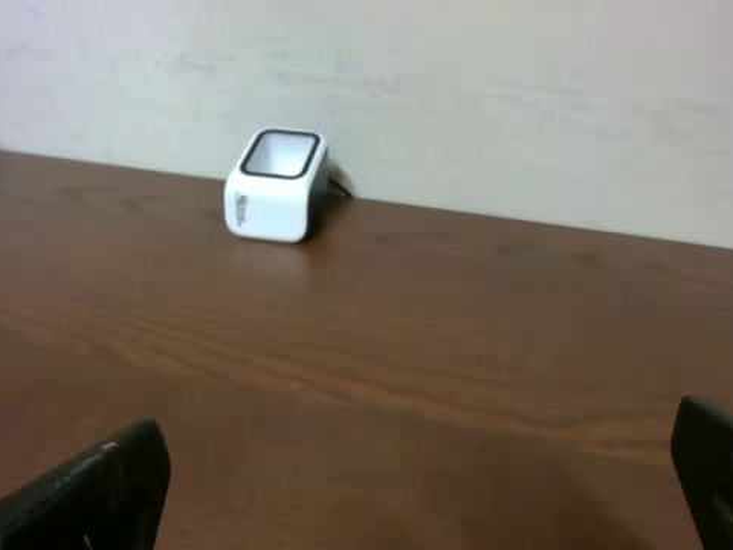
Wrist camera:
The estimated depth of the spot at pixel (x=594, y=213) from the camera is 22 inches.
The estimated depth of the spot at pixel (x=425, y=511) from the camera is 10 inches.
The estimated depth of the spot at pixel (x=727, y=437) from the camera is 3 inches.
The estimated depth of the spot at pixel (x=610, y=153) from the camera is 21 inches.
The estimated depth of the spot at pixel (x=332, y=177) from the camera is 25 inches.
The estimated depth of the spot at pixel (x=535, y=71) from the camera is 20 inches.
